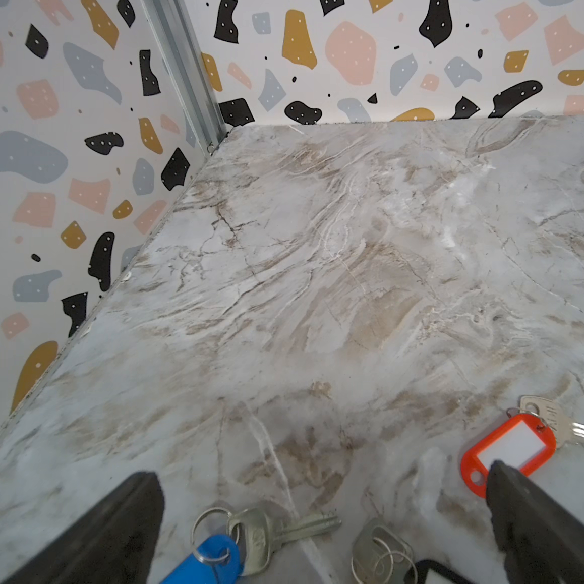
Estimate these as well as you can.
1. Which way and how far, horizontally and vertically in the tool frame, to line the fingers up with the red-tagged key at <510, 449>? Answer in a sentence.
Shift 8.9 centimeters to the right and 4.8 centimeters down.
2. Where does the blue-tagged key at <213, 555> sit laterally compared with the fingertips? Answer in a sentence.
It's 4.9 centimeters to the left.
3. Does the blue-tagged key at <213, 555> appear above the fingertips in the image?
No.
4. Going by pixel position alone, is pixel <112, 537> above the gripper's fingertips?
No.
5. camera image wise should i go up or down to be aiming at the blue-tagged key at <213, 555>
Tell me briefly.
Down, toward the blue-tagged key at <213, 555>.
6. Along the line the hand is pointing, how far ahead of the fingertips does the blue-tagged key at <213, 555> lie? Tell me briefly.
About 2.2 centimeters.
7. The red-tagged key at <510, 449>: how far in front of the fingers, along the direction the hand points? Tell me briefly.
Approx. 5.2 centimeters.
